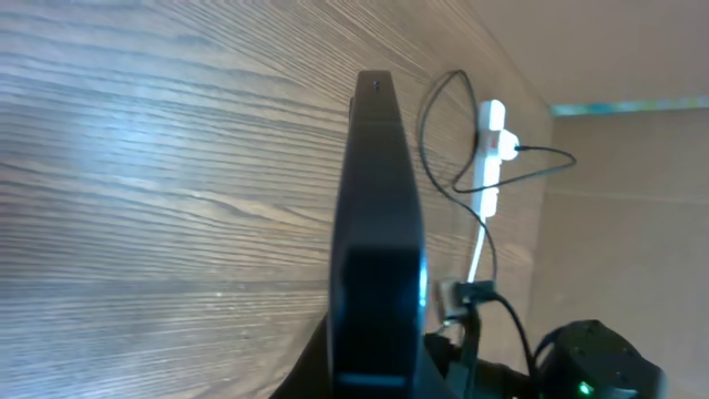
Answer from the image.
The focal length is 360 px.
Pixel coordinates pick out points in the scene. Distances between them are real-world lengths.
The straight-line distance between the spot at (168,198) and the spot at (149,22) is 5.0 inches.
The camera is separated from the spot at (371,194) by 2.4 inches.
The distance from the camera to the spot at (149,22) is 9.9 inches.
